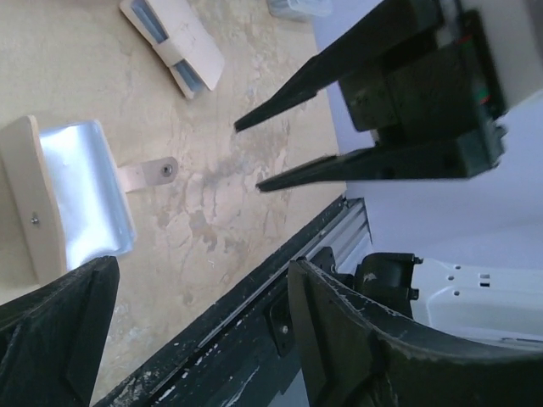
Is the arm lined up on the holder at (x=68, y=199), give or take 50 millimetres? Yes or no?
No
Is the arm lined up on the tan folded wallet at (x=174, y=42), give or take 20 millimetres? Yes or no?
No
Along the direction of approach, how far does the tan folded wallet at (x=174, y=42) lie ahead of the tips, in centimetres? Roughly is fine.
Approximately 24 centimetres
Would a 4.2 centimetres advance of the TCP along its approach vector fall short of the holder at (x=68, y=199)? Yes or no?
Yes
